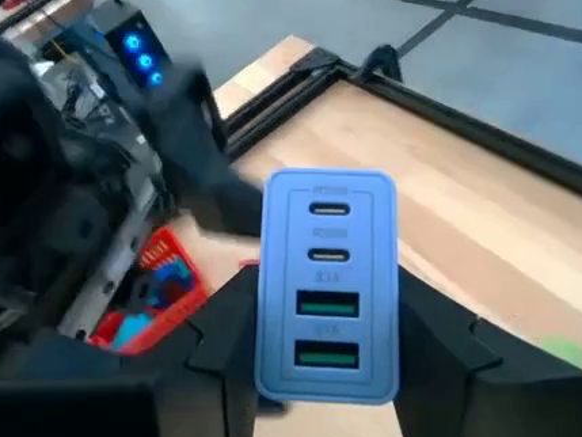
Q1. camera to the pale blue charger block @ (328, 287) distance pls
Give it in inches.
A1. about 3.4 inches

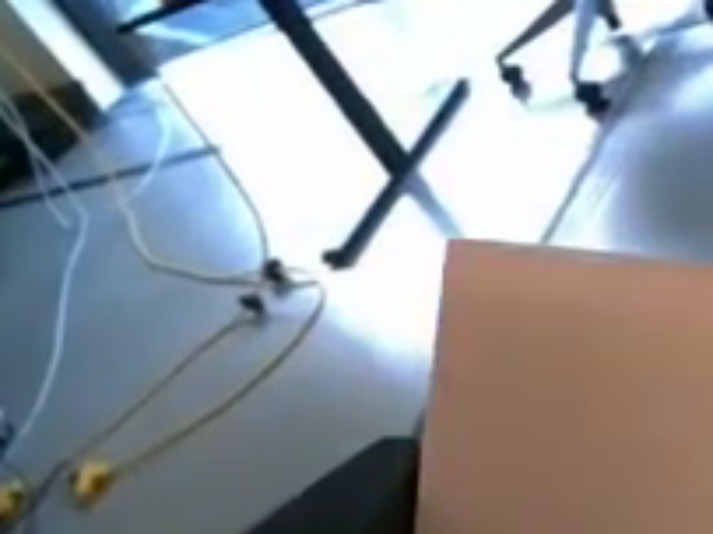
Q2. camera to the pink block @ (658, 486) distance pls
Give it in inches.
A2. about 3.8 inches

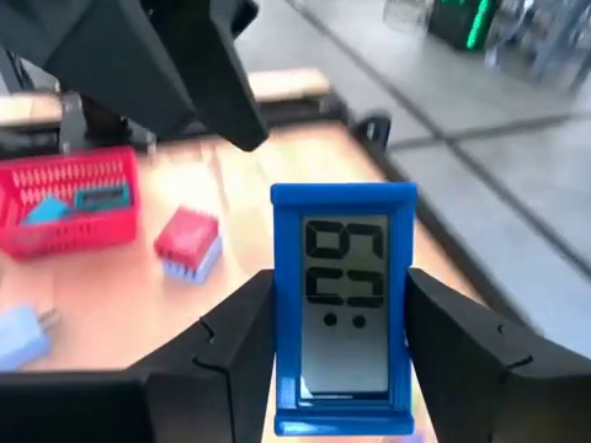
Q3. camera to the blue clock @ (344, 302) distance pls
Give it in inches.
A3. about 4.0 inches

